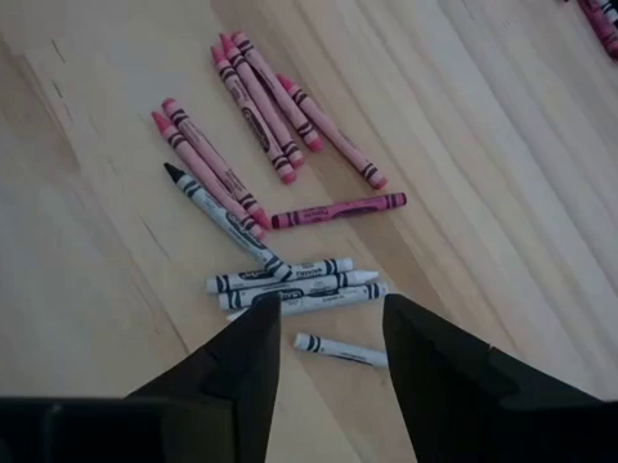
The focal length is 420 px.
Query: left or right to line up w/ the red-pink crayon near <371, 174>?
Options: left | right
Result: right
Query: How much left-right adjustment before the fingers are lined up with the white crayon near <299, 288>?
Result: left: 9 mm
Query: Along the hand's up/down axis, how far is the red-pink crayon near <371, 174> from the gripper's pointing line?
Result: up: 1 mm
Query: Suppose you drive the end effector forward by 200 mm. Would you still come up short of the white crayon near <299, 288>?
Options: Yes | No
Result: No
Query: What's the remaining forward stroke to the red-pink crayon near <371, 174>?
Options: 150 mm | 292 mm | 77 mm | 40 mm
Result: 150 mm
